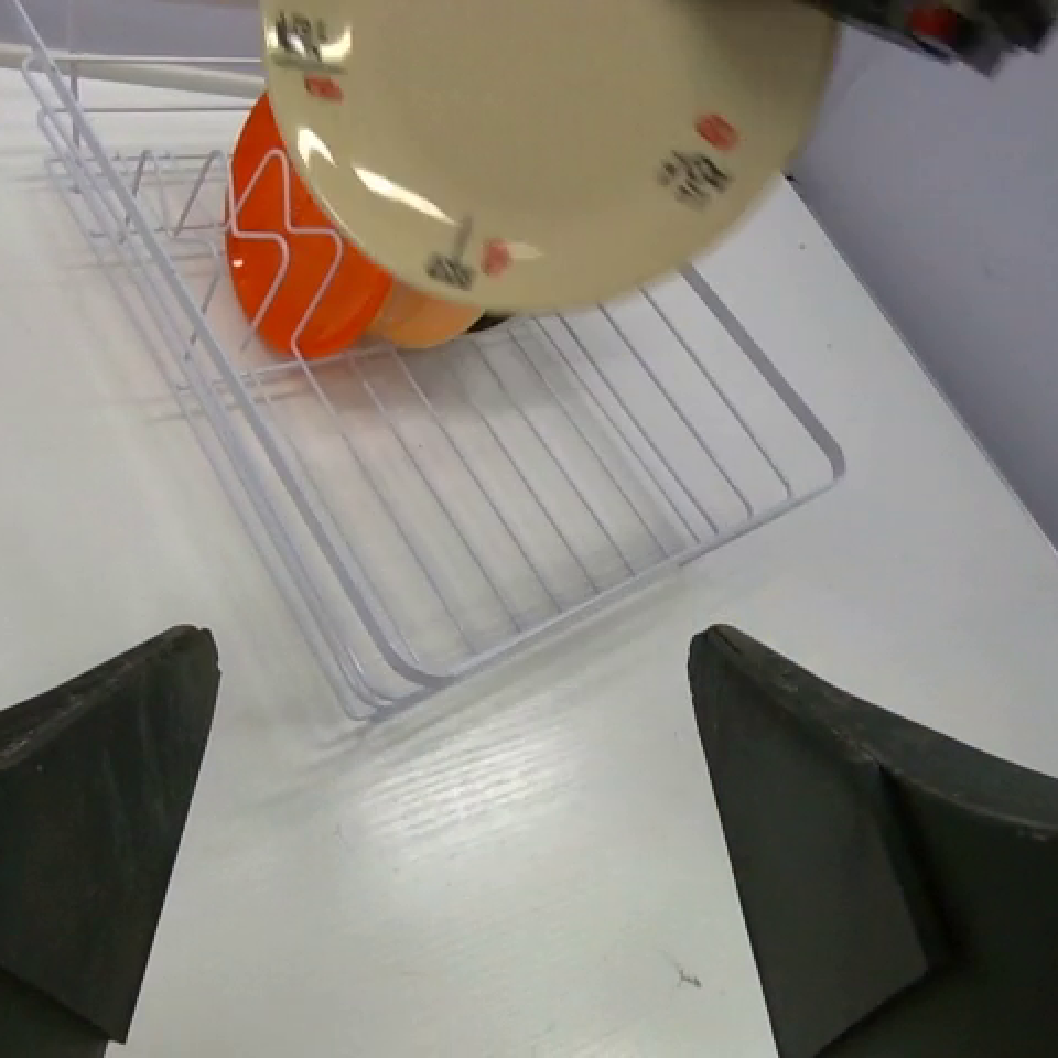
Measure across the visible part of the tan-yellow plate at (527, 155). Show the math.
Actual size ≈ 13.6 cm
Opposite edges: (292, 155), (790, 155)
Size in pixels = 790 − 292 = 498 px
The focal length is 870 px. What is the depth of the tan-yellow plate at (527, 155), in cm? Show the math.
Distance from the camera = focal length × actual size / size in pixels = 870 × 13.6 / 498 = 23.8 cm
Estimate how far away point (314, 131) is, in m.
0.24
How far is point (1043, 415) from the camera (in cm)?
78.4
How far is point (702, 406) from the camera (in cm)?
62.8
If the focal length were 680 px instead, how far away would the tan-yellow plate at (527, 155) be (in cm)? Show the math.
Distance from the camera = focal length × actual size / size in pixels = 680 × 13.6 / 498 = 18.6 cm
